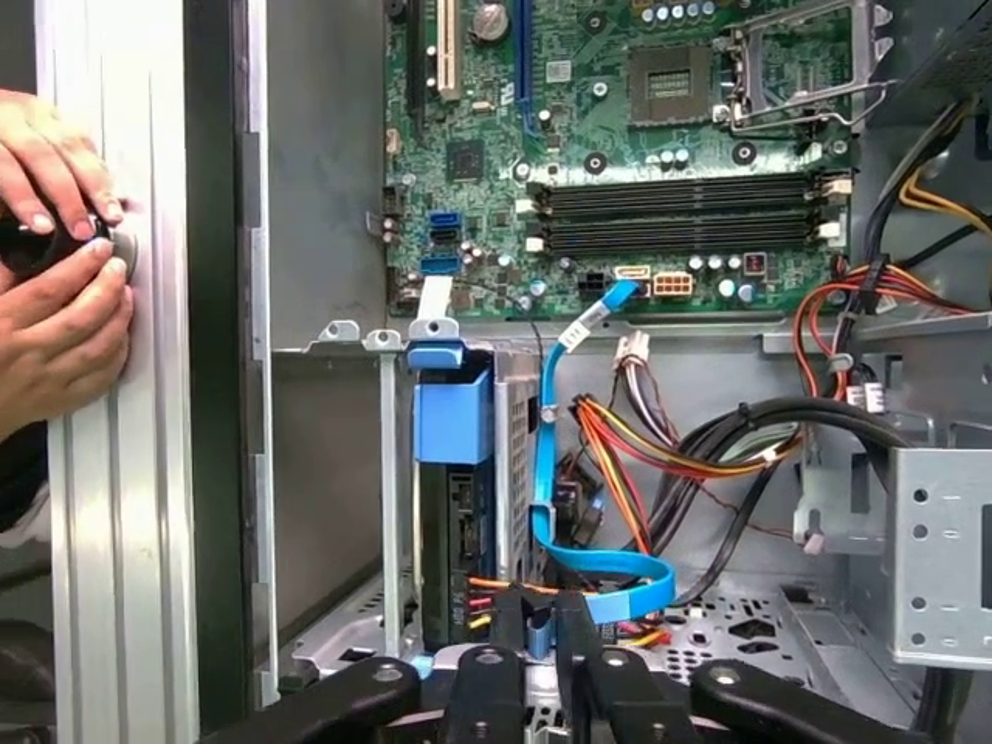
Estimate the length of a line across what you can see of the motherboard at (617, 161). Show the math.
Real size ≈ 24.3 cm
Edges: (386, 161), (851, 161)
Size in pixels = 851 − 386 = 465 px
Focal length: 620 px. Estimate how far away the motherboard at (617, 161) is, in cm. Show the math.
Depth = focal length × real size / size in pixels = 620 × 24.3 / 465 = 32.4 cm
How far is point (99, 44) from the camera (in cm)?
41.4
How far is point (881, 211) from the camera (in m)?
0.286
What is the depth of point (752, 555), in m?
0.327
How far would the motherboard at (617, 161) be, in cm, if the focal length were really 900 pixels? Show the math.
Depth = focal length × real size / size in pixels = 900 × 24.3 / 465 = 47.0 cm
